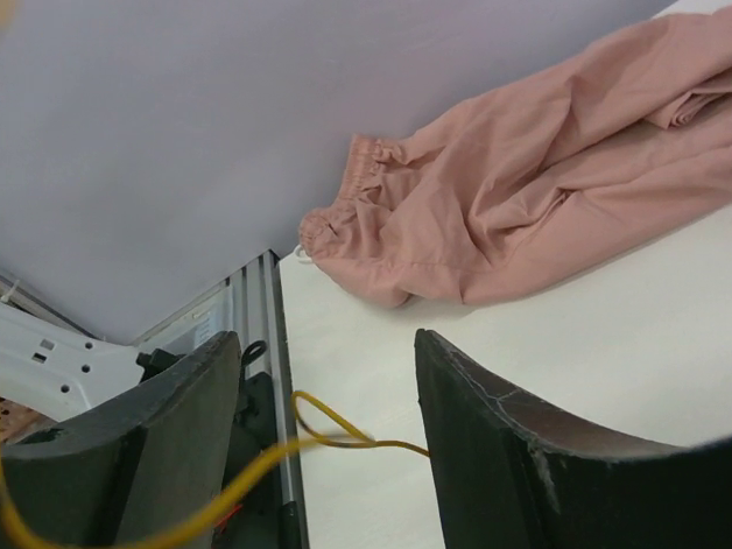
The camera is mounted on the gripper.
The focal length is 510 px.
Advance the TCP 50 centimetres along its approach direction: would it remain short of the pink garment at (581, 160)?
No.
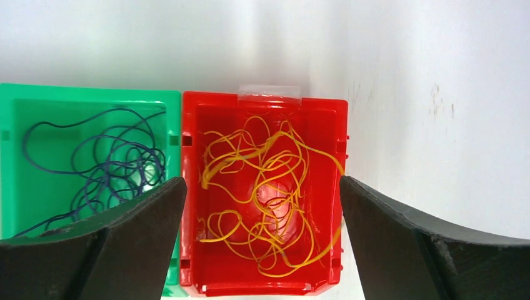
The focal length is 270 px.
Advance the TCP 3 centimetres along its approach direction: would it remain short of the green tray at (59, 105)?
Yes.
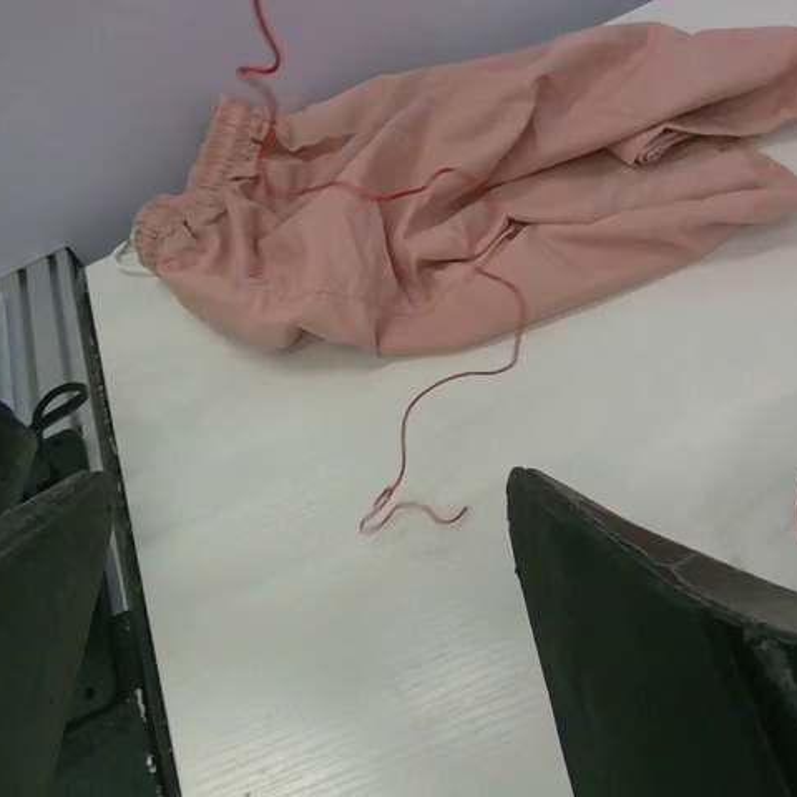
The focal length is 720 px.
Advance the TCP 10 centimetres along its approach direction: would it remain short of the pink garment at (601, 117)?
Yes.
